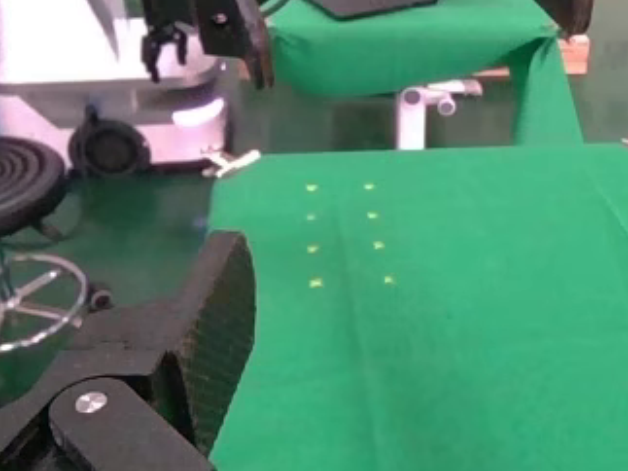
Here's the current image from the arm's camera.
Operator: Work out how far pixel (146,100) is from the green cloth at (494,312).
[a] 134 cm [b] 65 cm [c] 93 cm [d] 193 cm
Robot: a
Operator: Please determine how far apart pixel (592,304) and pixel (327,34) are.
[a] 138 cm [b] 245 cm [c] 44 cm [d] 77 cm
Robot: d
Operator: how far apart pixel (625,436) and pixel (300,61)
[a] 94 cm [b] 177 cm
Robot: a
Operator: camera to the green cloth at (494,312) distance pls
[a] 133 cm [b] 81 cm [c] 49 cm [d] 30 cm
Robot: b
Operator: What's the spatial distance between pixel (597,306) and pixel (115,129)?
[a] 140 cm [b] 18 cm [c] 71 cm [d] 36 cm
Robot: a
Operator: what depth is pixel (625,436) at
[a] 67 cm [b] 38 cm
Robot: a
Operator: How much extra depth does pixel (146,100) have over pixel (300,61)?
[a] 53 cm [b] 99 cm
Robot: a
